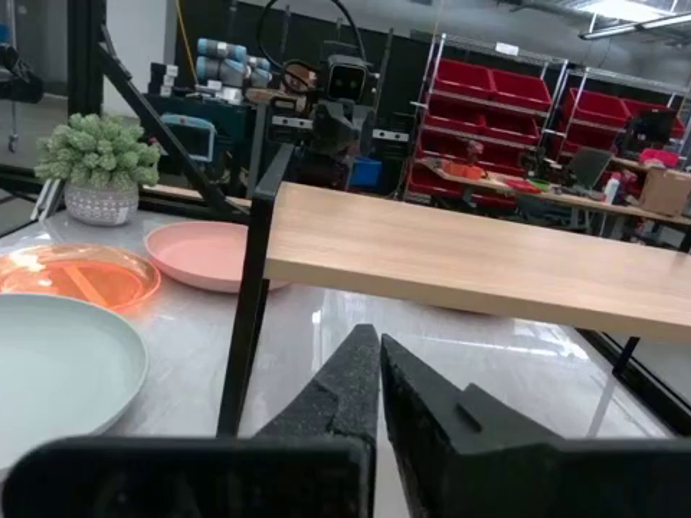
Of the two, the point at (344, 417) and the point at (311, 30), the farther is the point at (311, 30).
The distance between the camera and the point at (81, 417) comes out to 0.294 metres.
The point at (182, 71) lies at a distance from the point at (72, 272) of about 3.089 metres.
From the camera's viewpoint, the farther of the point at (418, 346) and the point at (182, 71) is the point at (182, 71).
